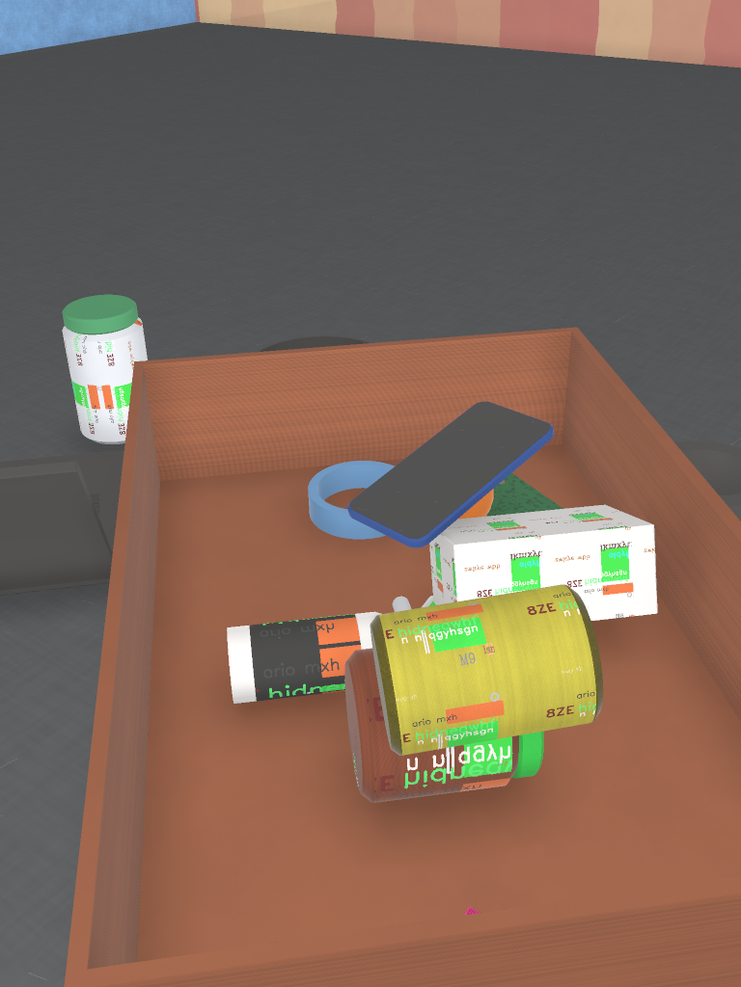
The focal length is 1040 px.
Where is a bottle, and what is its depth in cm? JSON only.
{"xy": [294, 655], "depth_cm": 68.0}
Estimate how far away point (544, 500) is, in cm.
84.7
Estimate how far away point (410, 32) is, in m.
3.31
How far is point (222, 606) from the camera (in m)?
0.80
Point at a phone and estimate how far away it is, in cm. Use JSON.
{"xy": [450, 473], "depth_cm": 76.8}
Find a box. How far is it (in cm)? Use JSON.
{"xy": [551, 555], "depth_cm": 70.2}
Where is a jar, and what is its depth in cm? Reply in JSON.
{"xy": [103, 362], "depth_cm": 98.0}
